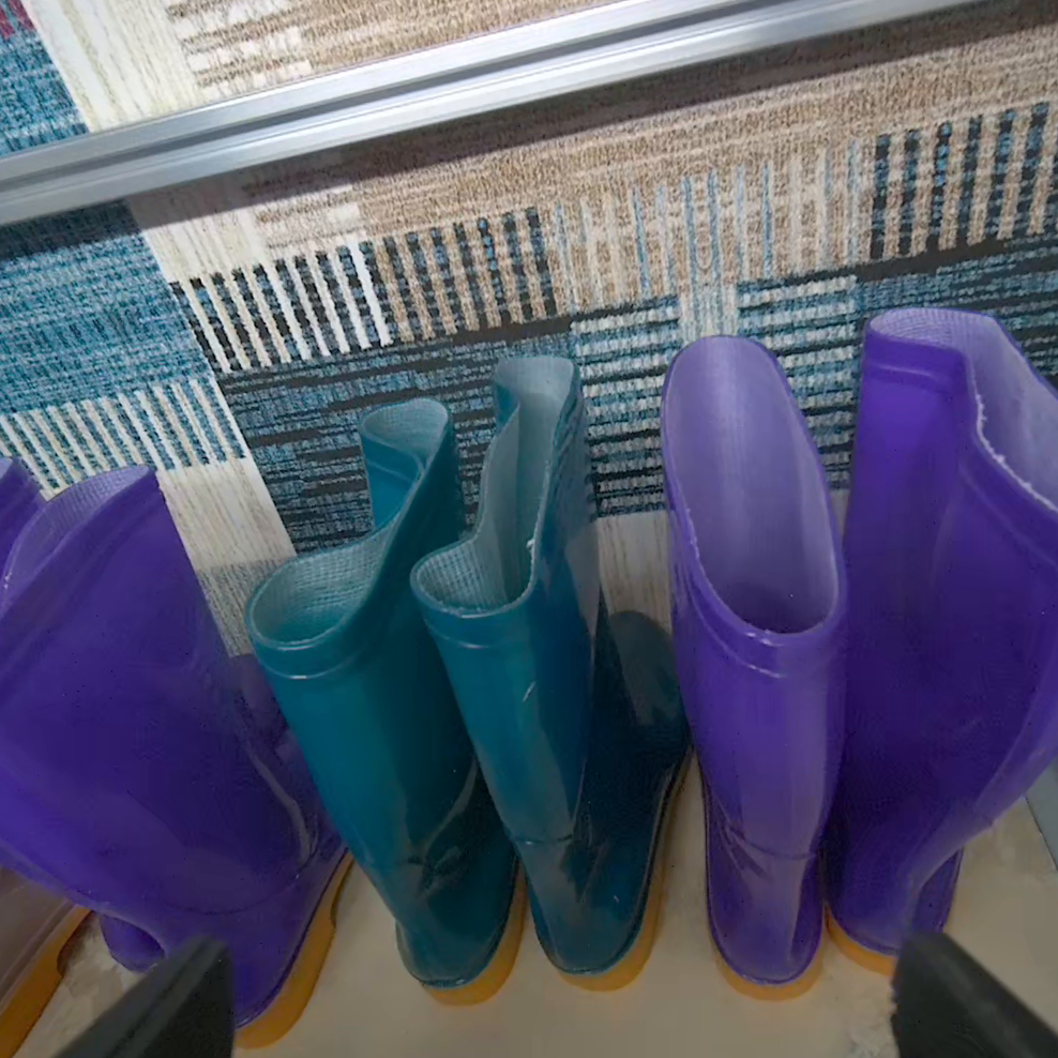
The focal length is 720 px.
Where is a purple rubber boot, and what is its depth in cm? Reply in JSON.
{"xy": [759, 588], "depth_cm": 20.9}
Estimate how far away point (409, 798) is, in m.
0.290
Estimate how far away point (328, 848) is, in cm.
43.4
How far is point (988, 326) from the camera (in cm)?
27.7
